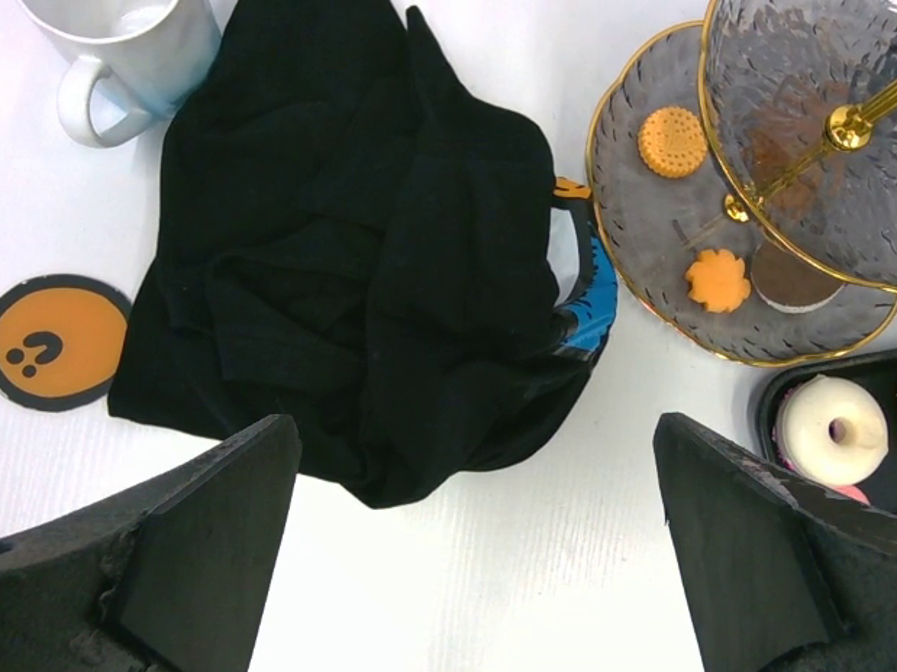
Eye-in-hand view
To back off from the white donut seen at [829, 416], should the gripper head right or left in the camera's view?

left

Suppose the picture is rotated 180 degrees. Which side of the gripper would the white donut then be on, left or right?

left

